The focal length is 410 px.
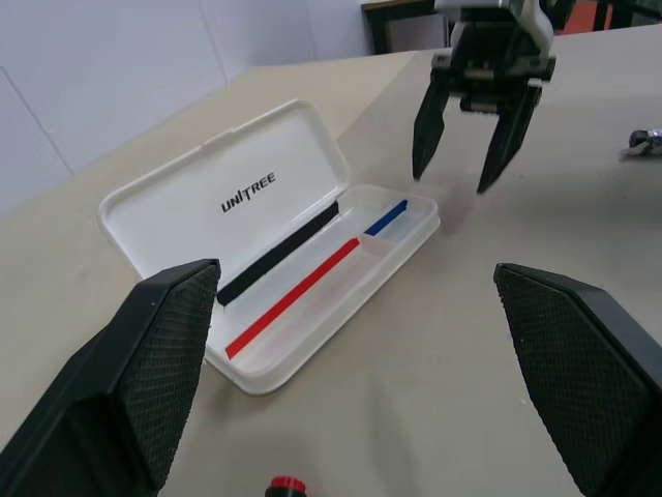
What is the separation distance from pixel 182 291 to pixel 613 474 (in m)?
0.079

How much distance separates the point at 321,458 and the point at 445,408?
64 mm

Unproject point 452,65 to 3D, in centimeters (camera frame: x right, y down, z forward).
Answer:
(8.2, -12.4, 27.3)

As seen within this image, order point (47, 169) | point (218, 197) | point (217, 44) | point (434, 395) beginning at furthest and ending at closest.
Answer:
point (217, 44) → point (47, 169) → point (218, 197) → point (434, 395)

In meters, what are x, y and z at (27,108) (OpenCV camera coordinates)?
(-0.423, -0.199, 0.563)

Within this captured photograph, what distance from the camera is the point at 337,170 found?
340 mm

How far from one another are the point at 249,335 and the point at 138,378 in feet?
0.679

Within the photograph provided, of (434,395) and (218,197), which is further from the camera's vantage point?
(218,197)

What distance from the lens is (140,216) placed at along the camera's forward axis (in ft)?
0.782

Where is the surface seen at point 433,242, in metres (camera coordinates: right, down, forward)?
(0.074, -0.006, 0.295)

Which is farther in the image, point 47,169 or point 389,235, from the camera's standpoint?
point 47,169

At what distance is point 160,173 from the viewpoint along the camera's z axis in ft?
0.792

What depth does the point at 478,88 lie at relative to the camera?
0.911 feet

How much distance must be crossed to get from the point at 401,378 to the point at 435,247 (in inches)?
4.25

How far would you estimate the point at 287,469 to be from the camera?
0.192m

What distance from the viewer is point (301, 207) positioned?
321 millimetres

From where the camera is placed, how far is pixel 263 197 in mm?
296

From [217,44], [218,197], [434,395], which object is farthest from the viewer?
[217,44]

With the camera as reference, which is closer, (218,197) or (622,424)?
(622,424)

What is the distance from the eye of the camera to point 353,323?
0.255 meters

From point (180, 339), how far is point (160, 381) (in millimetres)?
10

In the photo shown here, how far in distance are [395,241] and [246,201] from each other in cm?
11.0

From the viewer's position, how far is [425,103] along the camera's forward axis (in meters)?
0.301
